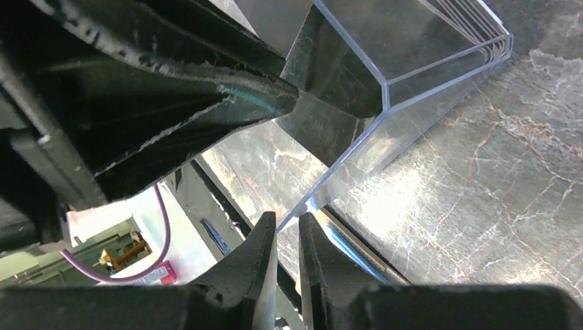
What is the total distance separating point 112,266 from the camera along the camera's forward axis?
17.133 feet

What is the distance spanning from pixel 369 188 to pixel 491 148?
0.07m

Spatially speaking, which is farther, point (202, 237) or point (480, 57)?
point (202, 237)

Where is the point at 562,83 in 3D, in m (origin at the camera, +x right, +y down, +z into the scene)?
(0.079, -0.024, 0.107)

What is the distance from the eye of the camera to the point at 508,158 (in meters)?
0.13

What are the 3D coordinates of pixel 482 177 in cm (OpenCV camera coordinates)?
(7.3, 0.5, 13.8)

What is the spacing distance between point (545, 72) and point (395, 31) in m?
0.05

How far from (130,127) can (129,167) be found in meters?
0.02

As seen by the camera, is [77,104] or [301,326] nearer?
[77,104]

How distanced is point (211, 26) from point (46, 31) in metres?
0.05

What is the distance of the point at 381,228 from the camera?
0.20 m

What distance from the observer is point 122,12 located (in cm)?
7.5

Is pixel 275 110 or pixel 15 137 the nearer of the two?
pixel 15 137

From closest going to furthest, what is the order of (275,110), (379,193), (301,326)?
(275,110) → (379,193) → (301,326)

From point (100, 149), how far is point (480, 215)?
13.8cm

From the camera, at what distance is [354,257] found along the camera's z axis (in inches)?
8.43

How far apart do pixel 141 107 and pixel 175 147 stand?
0.084ft

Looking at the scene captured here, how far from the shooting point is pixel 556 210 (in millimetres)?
121

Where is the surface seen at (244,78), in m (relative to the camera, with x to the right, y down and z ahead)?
(-0.014, -0.026, 0.113)

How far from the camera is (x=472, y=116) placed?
13.3 centimetres

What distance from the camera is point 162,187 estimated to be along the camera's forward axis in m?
0.56

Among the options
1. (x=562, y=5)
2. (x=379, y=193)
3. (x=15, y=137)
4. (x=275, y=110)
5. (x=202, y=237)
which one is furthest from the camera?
(x=202, y=237)

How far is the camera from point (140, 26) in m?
0.08
